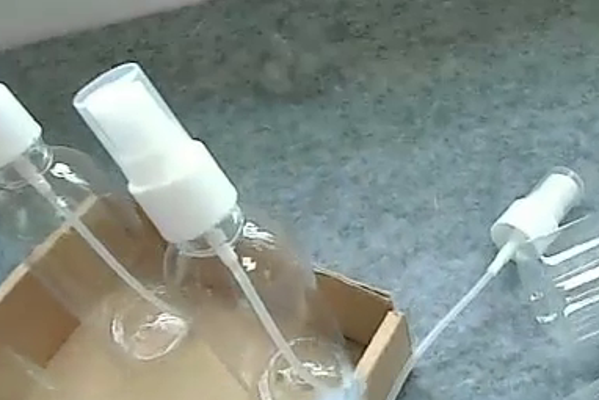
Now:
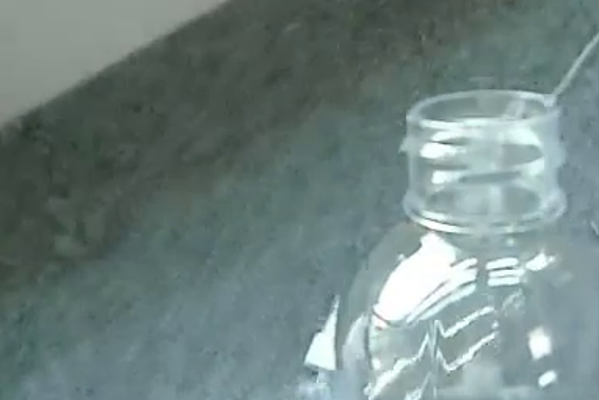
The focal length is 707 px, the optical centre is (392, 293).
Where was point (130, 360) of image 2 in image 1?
[295, 196]
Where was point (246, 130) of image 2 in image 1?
[487, 26]
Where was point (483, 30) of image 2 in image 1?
out of view
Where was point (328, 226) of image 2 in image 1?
[549, 122]
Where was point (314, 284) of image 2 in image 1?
[517, 171]
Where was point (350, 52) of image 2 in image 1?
out of view
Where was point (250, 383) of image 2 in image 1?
[414, 246]
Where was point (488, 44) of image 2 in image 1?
out of view
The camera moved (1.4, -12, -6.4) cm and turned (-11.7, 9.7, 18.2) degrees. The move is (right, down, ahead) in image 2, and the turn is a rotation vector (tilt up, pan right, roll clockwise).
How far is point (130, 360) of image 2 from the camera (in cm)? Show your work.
Same point in image 1: (295, 196)
Lens distortion: small
With the camera's turn undone = (295, 196) rotated by (11.7, -9.7, -18.2) degrees = (110, 96)
Disparity in y = 96 - 360 = -264 px
Pixels from centre = 96 - 293 = -197 px
Depth = (focal length * move down - pixels from centre * move ahead) / disparity = (707 * (-12) - (-197) * (-6.4)) / (-264) = (-8484 - 1260.8) / (-264) = -9744.8 / (-264) = 36.9 cm
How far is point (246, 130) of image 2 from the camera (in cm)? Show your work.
Same point in image 1: (487, 26)
Lens distortion: small
With the camera's turn undone = (487, 26) rotated by (11.7, -9.7, -18.2) degrees = (250, -153)
Disparity in y = -153 - 130 = -283 px
Pixels from centre = -153 - 293 = -446 px
Depth = (focal length * move down - pixels from centre * move ahead) / disparity = (707 * (-12) - (-446) * (-6.4)) / (-283) = (-8484 - 2854.4) / (-283) = -11338.4 / (-283) = 40.1 cm
